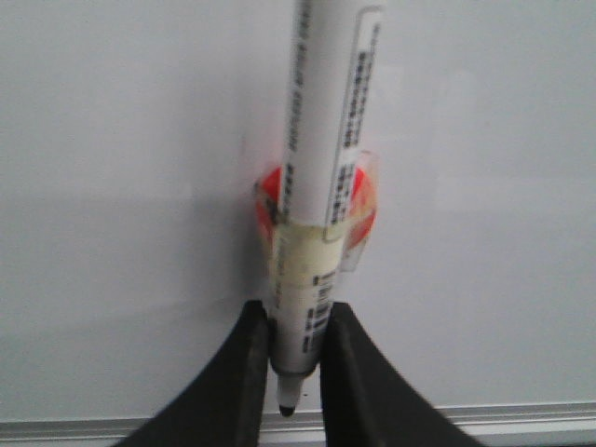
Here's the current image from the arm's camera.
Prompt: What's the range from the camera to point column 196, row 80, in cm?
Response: 10.6 centimetres

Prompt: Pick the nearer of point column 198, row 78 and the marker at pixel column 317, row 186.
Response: the marker at pixel column 317, row 186

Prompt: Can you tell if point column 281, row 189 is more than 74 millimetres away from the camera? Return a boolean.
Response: true

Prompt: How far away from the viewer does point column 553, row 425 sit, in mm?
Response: 177 millimetres

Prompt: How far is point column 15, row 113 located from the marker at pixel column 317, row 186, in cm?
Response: 7.3 centimetres

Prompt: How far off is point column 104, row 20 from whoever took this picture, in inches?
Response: 3.9 inches

